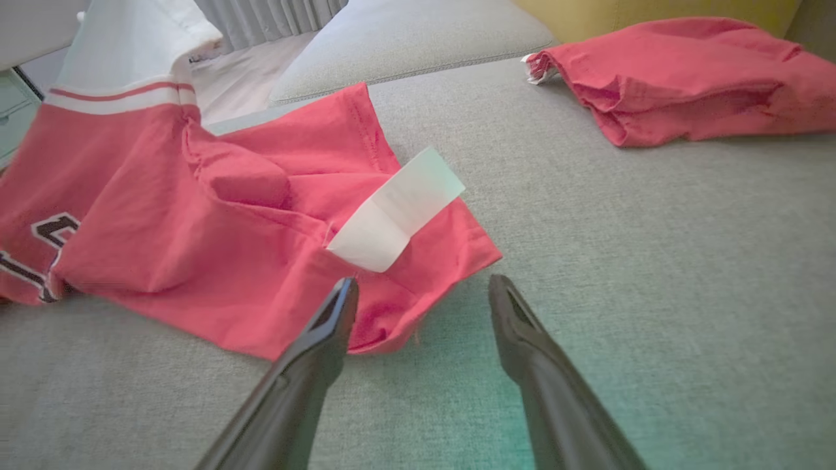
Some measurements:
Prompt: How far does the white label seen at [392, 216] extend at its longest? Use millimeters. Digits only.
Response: 58

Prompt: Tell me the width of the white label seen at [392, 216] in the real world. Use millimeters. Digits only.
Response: 24

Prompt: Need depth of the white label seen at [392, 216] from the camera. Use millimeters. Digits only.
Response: 135

